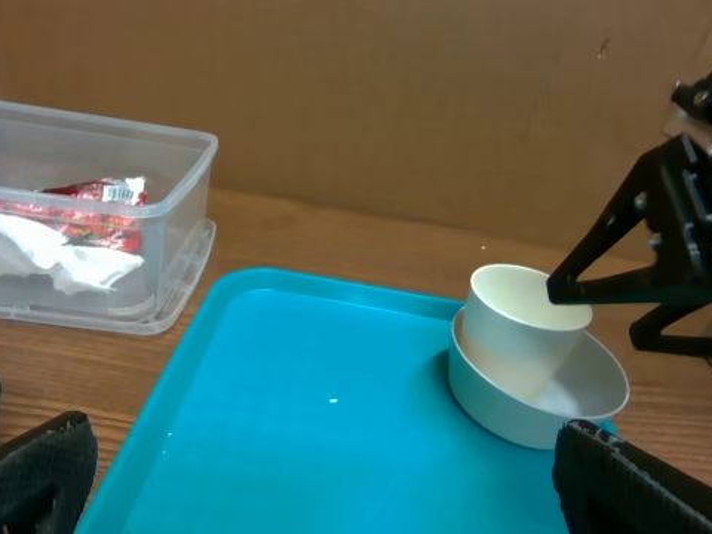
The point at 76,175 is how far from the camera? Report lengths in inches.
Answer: Around 17.6 in.
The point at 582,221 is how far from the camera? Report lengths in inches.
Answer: Around 24.3 in.
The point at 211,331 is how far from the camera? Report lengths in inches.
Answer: Around 14.2 in.
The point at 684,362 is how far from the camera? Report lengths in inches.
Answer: Around 17.8 in.
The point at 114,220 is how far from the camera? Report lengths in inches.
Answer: Around 12.0 in.
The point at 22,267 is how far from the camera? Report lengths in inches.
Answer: Around 12.9 in.
